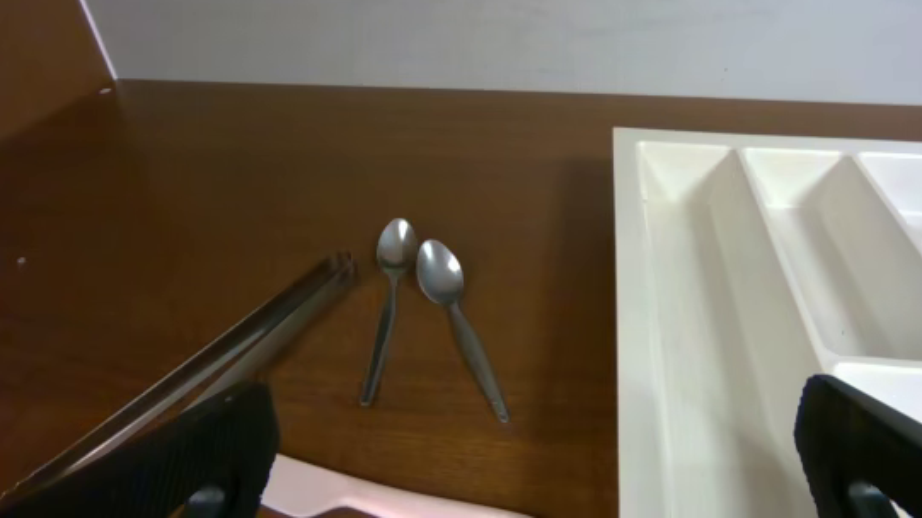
Distance from the fingertips to the slim metal handle at <467, 339>: 235mm.
For the fingertips to be even with the utensil at <396, 247>, the arm must advance 257mm.
To line up with the utensil at <396, 247>, the gripper must shift left.
